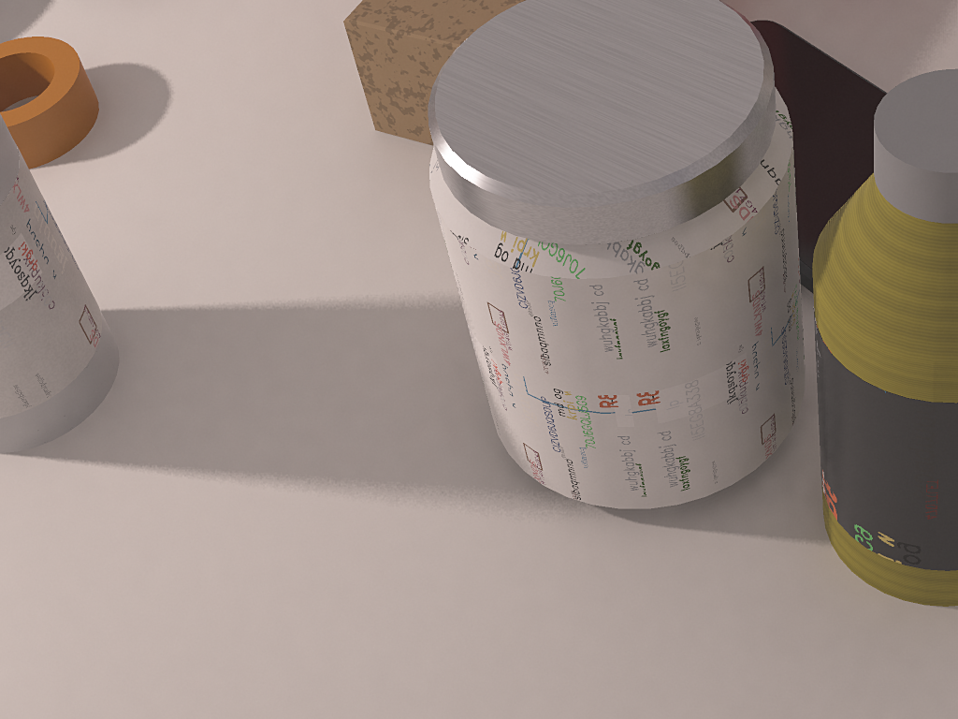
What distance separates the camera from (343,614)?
16.48 inches

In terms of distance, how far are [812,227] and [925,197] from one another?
0.156 metres

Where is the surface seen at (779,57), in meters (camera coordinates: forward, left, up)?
(0.519, -0.095, 0.095)

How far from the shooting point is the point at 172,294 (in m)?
0.510

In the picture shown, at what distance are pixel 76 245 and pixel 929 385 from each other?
0.301 m

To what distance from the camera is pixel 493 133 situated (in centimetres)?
36.2

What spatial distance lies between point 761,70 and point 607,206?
0.162ft

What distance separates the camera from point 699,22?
0.375m

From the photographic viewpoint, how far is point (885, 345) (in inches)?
13.00

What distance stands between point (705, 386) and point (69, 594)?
0.179 m

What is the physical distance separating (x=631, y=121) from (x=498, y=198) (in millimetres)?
34

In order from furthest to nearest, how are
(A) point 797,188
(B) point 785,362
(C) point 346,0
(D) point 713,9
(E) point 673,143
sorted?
(C) point 346,0, (A) point 797,188, (B) point 785,362, (D) point 713,9, (E) point 673,143

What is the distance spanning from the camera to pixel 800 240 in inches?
18.32

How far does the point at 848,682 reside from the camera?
1.249ft

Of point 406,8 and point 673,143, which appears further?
point 406,8

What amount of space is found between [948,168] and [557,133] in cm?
8.8

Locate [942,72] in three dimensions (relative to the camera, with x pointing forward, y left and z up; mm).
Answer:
(324, -91, 56)

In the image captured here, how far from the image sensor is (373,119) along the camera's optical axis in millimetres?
539

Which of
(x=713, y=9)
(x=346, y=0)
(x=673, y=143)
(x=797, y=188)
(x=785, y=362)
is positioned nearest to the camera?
(x=673, y=143)

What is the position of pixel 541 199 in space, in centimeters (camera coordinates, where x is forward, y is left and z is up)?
(34.7, -1.3, 3.4)

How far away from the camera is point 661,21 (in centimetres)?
37.8

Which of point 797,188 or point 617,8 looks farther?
point 797,188
